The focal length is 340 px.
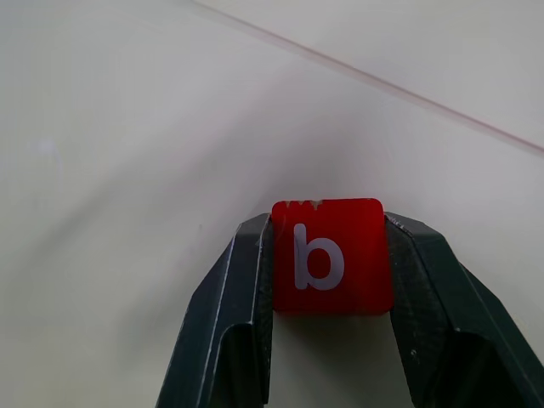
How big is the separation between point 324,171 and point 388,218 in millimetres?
30

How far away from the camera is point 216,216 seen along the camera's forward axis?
0.361ft

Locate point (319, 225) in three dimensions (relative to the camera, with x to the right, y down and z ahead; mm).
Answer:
(14, 6, 92)

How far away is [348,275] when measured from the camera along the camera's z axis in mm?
88

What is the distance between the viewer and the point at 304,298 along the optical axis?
0.287ft

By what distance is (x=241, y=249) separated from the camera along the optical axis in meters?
0.08

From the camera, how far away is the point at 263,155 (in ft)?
0.39

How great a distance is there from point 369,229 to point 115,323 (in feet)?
0.25

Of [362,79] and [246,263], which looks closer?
[246,263]

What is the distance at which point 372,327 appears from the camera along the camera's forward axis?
90 mm

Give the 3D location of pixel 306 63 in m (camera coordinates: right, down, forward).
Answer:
(0.016, -0.057, 0.135)

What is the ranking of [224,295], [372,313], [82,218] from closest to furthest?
1. [224,295]
2. [372,313]
3. [82,218]

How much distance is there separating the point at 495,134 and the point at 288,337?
0.317ft

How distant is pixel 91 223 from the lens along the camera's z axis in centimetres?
11.3

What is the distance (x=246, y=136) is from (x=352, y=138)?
0.125 ft

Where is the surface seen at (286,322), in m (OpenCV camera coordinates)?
(0.005, 0.033, 0.093)

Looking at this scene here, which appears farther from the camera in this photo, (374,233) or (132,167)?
(132,167)

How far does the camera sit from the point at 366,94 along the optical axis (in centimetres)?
12.5

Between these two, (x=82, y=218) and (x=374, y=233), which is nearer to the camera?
(x=374, y=233)

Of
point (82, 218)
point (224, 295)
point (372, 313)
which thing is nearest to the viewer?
point (224, 295)

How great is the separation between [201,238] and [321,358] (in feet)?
0.17

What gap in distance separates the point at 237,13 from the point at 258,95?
4.8 cm

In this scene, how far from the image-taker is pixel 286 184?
0.11 metres
